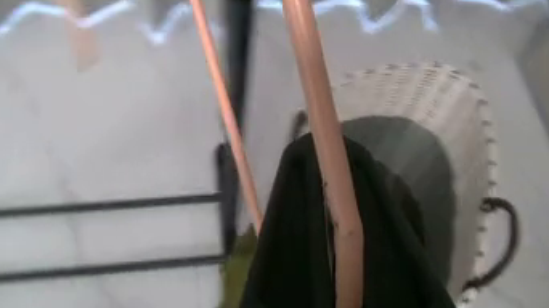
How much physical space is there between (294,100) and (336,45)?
21.5 centimetres

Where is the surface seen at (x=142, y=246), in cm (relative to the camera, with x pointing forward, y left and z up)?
(113.0, 28.8, -20.2)

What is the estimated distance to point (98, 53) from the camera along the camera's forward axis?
1332 mm

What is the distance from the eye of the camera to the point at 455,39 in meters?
1.471

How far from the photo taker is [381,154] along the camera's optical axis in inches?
42.17

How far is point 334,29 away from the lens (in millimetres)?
1438

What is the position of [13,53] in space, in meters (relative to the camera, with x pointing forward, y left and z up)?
(1.309, 0.656, 0.252)

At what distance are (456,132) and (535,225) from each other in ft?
1.675

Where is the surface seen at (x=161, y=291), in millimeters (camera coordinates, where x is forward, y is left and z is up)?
(1095, 239, -292)

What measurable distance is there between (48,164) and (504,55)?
124.3 centimetres

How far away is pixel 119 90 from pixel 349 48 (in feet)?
2.015

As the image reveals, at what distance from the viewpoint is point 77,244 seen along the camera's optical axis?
112.0 centimetres

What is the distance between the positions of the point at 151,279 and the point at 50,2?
2.501ft

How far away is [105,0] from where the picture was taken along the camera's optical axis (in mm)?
1342

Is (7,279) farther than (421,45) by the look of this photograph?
No

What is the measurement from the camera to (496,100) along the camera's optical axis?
4.571 feet

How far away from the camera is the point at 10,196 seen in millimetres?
1151

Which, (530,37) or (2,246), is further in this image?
(530,37)

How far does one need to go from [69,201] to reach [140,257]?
0.687 ft

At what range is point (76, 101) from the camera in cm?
126.7

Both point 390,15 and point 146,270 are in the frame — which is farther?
point 390,15
